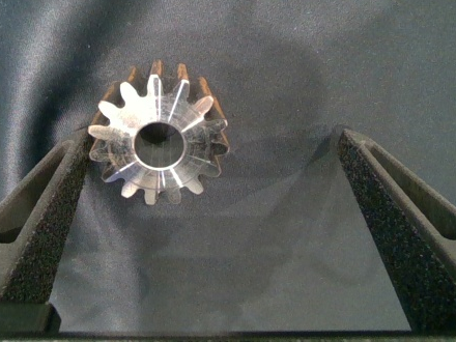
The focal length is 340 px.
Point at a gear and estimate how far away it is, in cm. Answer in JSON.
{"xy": [160, 145], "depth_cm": 11.5}
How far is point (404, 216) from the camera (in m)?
0.085
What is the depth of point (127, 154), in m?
0.103
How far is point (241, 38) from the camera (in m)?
0.109
